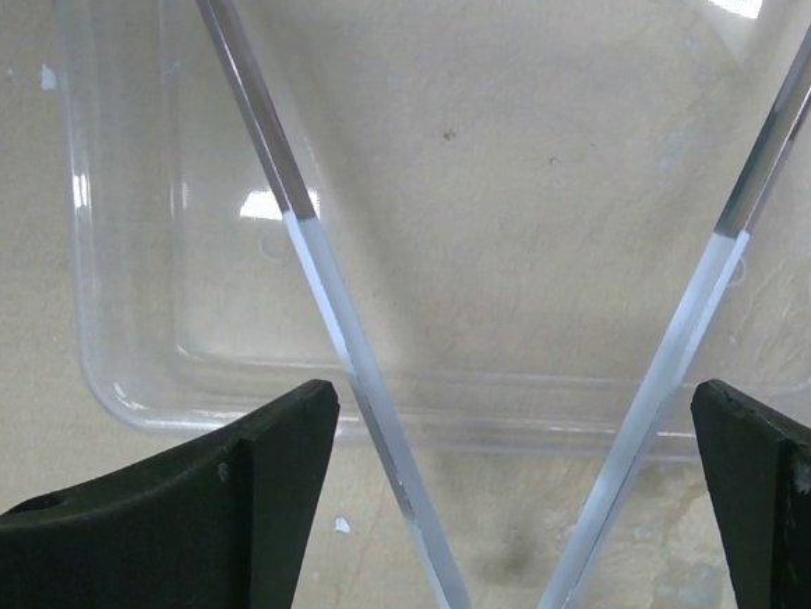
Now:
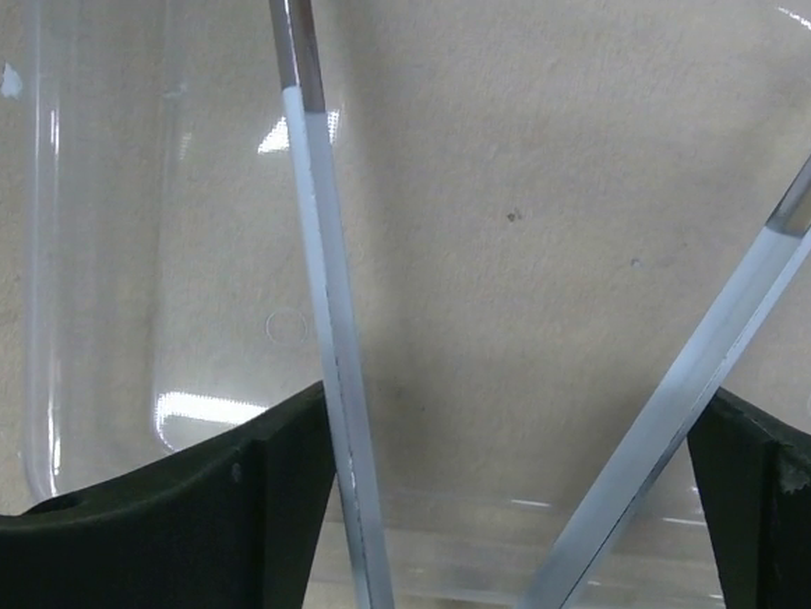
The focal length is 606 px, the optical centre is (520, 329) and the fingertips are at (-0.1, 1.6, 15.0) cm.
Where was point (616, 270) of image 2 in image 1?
[538, 169]
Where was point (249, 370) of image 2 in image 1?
[252, 286]
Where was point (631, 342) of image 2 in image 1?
[560, 229]
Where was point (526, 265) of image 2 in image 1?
[463, 175]
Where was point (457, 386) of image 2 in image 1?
[421, 282]
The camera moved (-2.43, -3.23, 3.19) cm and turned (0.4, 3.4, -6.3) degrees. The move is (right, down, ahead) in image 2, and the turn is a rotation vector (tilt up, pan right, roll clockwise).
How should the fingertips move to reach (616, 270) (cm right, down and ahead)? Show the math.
Match in image 1: (538, 169)
Lens distortion: small
Without the rotation = (538, 169) rotated by (-0.4, -3.4, 6.3) degrees = (519, 175)
Parallax in x = 519 - 616 = -97 px
Pixels from centre = 519 - 520 = -1 px
Depth = (focal length * move right - pixels from centre * move ahead) / parallax = (606 * (-2.43) - (-1) * 3.19) / (-97) = (-1472.58 - (-3.19)) / (-97) = -1469.39 / (-97) = 15.1 cm
Right of the camera = (x - centre x) * depth / focal length = (616 - 520) * 15.1 / 606 = 2.4 cm
Down from the camera = (y - centre y) * depth / focal length = (270 - 329) * 15.1 / 606 = -1.5 cm
Offset = (right, down, depth) - fingertips = (2.4, -1.5, 15.1) - (-0.1, 1.6, 15.0) = (2.5, -3.1, 0.1) cm
Between the fingers? no
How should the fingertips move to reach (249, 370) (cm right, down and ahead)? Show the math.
Match in image 1: (252, 286)
Lens distortion: small
Without the rotation = (252, 286) rotated by (-0.4, -3.4, 6.3) degrees = (214, 257)
Parallax in y = 257 - 370 = -113 px
Pixels from centre = 257 - 329 = -72 px
Depth = (focal length * move down - pixels from centre * move ahead) / parallax = (606 * (-3.23) - (-72) * 3.19) / (-113) = (-1957.38 - (-229.68)) / (-113) = -1727.7 / (-113) = 15.3 cm
Right of the camera = (x - centre x) * depth / focal length = (249 - 520) * 15.3 / 606 = -6.8 cm
Down from the camera = (y - centre y) * depth / focal length = (370 - 329) * 15.3 / 606 = 1.0 cm
Offset = (right, down, depth) - fingertips = (-6.8, 1.0, 15.3) - (-0.1, 1.6, 15.0) = (-6.7, -0.6, 0.3) cm
Between the fingers? no
